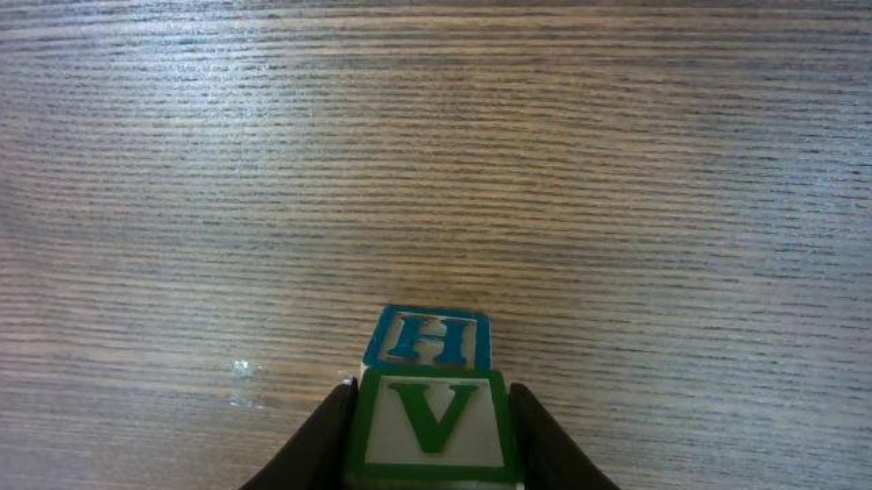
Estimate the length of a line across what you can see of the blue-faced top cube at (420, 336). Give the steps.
Physical span ≈ 2.9 cm
Edges: (372, 336), (490, 338)
Span in pixels = √((490 − 372)² + (338 − 336)²) = 118 px
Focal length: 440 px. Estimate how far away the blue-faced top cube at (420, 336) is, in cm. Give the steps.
Depth = focal length × physical span ÷ span in pixels = 440 × 2.9 ÷ 118 = 10.8 cm
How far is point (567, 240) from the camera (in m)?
0.117
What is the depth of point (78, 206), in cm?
12.5
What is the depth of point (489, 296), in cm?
12.4
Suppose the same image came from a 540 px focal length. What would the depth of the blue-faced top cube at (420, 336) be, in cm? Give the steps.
Depth = focal length × physical span ÷ span in pixels = 540 × 2.9 ÷ 118 = 13.3 cm
